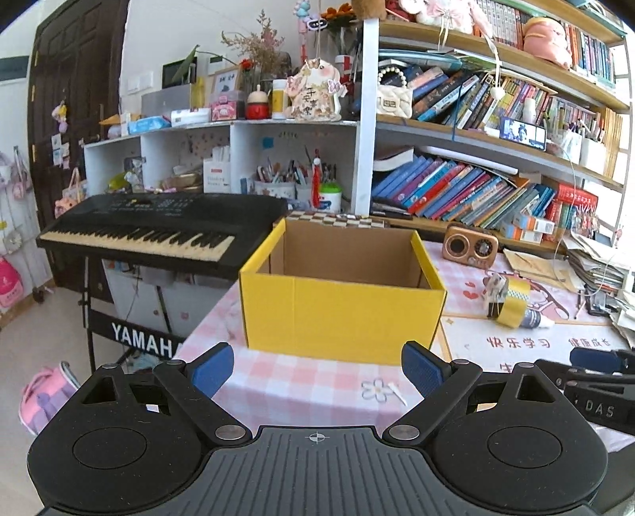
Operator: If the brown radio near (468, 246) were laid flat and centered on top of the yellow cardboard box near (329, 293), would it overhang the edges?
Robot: no
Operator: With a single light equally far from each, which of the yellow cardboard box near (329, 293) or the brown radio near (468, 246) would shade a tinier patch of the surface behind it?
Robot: the brown radio
